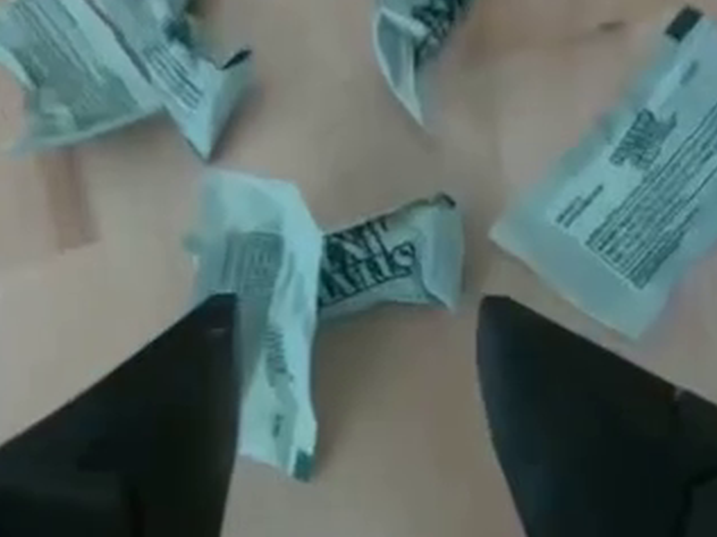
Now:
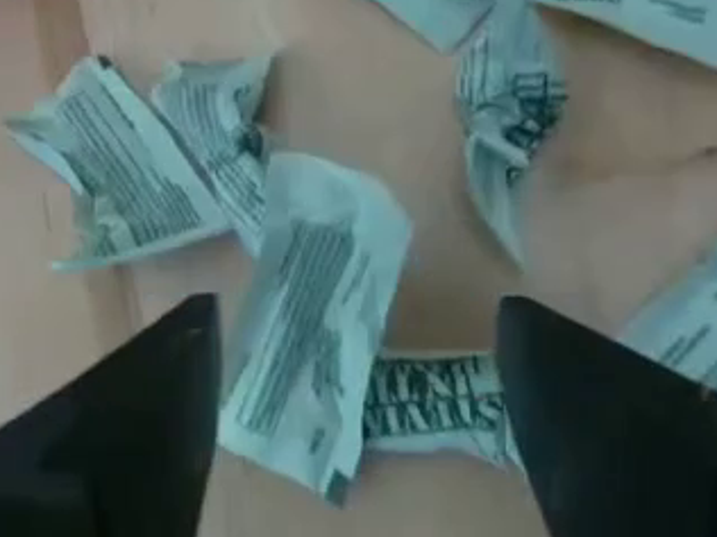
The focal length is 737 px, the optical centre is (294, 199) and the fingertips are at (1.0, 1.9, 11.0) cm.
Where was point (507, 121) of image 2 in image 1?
[417, 1]
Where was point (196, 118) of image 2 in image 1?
[130, 10]
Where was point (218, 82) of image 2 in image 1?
out of view
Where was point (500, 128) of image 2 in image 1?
[410, 7]
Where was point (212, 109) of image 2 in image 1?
[145, 0]
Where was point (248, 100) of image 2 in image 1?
out of view
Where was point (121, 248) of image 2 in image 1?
[67, 132]
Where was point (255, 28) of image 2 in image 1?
out of view
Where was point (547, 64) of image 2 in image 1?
out of view
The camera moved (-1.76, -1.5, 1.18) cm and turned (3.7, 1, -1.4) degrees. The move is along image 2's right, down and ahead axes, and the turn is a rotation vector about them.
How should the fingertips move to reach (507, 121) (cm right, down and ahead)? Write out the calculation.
Same point in image 1: (417, 1)
Lens distortion: small
With the camera's turn undone = (417, 1) rotated by (-3.7, -1, 1.4) degrees = (406, 55)
Shift in x = 406 - 507 = -101 px
Pixels from centre = 406 - 294 = 112 px
Depth = (focal length × move right - pixels from centre × move ahead) / shift = (737 × (-1.76) - 112 × 1.18) / (-101) = (-1297.12 - 132.16) / (-101) = -1429.28 / (-101) = 14.2 cm
Right of the camera = (x - centre x) × depth / focal length = (507 - 294) × 14.2 / 737 = 4.1 cm
Down from the camera = (y - centre y) × depth / focal length = (121 - 199) × 14.2 / 737 = -1.5 cm
Offset = (right, down, depth) - fingertips = (4.1, -1.5, 14.2) - (1.0, 1.9, 11.0) = (3.1, -3.4, 3.2) cm
Would the fingertips close on that exact spot? no
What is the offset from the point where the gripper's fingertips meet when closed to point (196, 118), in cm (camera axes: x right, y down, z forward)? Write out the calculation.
Same point in image 1: (130, 10)
Lens distortion: small
With the camera's turn undone = (130, 10) rotated by (-3.7, -1, 1.4) degrees = (123, 55)
Shift in x = 123 - 196 = -73 px
Pixels from centre = 123 - 294 = -171 px
Depth = (focal length × move right - pixels from centre × move ahead) / shift = (737 × (-1.76) - (-171) × 1.18) / (-73) = (-1297.12 - (-201.78)) / (-73) = -1095.34 / (-73) = 15.0 cm
Right of the camera = (x - centre x) × depth / focal length = (196 - 294) × 15.0 / 737 = -2.0 cm
Down from the camera = (y - centre y) × depth / focal length = (118 - 199) × 15.0 / 737 = -1.6 cm
Offset = (right, down, depth) - fingertips = (-2.0, -1.6, 15.0) - (1.0, 1.9, 11.0) = (-3.0, -3.5, 4.0) cm
Would the fingertips close on that exact spot? no
